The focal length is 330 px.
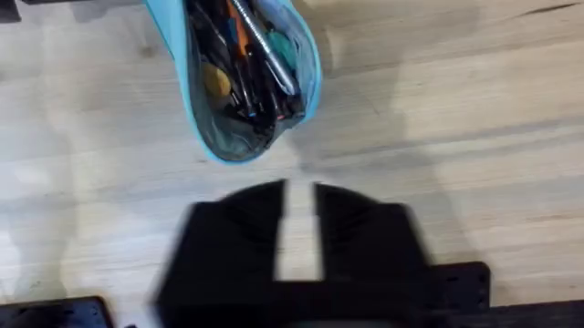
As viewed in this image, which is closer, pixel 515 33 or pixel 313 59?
pixel 313 59

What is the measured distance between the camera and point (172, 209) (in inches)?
15.84

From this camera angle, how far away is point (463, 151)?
366 millimetres

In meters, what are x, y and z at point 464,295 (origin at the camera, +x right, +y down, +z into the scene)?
(0.206, 0.167, 0.407)

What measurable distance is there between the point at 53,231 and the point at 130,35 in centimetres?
26.8

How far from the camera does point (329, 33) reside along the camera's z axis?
1.105ft

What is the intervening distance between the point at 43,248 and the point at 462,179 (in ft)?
1.711

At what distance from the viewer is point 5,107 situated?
1.230 feet

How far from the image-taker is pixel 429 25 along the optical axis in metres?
0.331

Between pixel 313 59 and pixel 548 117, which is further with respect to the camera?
pixel 548 117

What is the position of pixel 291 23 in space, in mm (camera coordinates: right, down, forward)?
(-4, -115, 281)

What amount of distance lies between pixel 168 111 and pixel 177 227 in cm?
14.3

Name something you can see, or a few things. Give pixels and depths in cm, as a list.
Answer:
- pens (246, 63): 31.0 cm

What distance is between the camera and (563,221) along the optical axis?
0.385m

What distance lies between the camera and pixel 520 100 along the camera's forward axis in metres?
0.348

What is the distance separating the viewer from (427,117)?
357 mm

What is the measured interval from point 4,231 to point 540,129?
0.647 m

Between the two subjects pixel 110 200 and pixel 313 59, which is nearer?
pixel 313 59
